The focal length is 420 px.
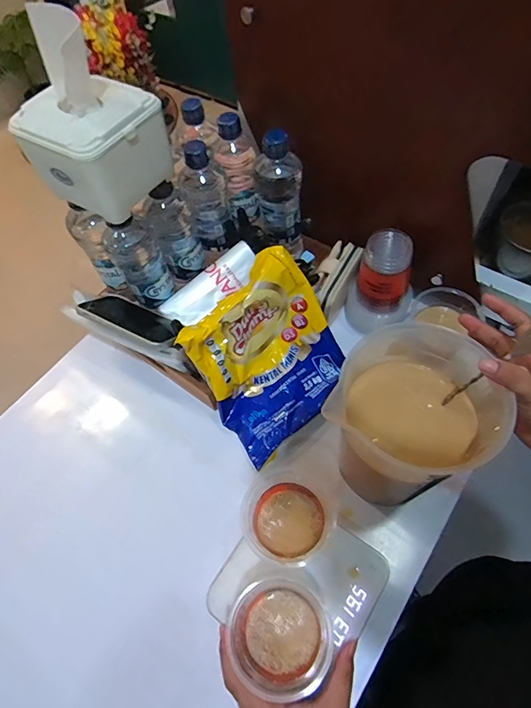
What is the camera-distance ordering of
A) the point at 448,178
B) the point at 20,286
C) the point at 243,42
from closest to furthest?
the point at 243,42
the point at 448,178
the point at 20,286

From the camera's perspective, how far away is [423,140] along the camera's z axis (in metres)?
0.560

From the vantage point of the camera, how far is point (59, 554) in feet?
1.818

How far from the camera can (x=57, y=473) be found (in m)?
0.605

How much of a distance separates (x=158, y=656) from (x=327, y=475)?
0.293m

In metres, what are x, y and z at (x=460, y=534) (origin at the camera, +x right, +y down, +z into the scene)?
(0.645, 0.596, 1.397)

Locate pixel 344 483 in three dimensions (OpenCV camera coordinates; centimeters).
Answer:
(10.2, 16.7, 54.9)

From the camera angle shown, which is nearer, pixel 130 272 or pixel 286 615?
pixel 286 615

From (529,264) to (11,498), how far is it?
779mm

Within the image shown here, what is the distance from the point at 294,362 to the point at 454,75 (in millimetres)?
381

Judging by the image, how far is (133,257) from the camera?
537 mm

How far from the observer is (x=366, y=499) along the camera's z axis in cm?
53.9

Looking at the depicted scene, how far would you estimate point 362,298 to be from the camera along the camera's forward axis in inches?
24.09

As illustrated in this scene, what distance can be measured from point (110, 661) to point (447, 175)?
75.0 centimetres

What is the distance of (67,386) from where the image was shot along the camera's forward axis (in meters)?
0.653

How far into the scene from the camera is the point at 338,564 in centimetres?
47.8

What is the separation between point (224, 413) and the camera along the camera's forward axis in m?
0.569

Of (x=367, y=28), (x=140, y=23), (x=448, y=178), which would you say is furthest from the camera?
(x=140, y=23)

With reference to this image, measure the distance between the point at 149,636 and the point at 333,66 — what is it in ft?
2.427

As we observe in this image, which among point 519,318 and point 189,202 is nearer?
point 519,318

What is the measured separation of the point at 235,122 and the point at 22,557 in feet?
2.072

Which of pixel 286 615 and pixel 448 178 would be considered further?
pixel 448 178

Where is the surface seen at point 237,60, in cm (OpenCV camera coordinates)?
(-3.7, -38.4, 55.4)
